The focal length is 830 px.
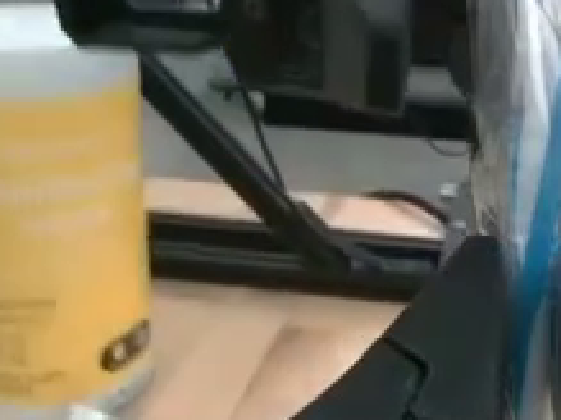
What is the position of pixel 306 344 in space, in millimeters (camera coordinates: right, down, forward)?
(20, 86, 554)

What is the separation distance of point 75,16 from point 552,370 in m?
0.124

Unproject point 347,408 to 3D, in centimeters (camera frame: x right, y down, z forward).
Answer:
(0.5, 1.5, 6.5)

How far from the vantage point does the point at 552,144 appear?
0.090 metres

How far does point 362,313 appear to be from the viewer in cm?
58.8

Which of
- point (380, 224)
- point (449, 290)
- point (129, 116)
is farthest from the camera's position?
point (380, 224)

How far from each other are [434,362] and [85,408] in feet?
1.388

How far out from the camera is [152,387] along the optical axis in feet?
1.704

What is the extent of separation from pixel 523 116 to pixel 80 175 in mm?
365

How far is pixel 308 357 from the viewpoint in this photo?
1.778 feet

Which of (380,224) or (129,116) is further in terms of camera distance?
(380,224)

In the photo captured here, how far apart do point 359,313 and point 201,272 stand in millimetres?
123

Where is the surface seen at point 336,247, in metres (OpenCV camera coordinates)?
(0.043, 0.026, 0.608)

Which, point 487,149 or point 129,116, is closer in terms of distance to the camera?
point 487,149

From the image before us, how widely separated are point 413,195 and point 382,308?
176 millimetres

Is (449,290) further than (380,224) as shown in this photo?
No

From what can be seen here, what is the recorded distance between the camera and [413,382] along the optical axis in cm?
6.8

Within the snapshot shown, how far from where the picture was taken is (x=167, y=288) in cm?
62.8

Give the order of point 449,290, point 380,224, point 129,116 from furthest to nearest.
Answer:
point 380,224
point 129,116
point 449,290

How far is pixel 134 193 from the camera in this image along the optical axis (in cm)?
46.9

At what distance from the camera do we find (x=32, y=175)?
42.6cm

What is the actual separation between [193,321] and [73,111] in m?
0.208

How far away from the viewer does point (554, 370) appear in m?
0.092
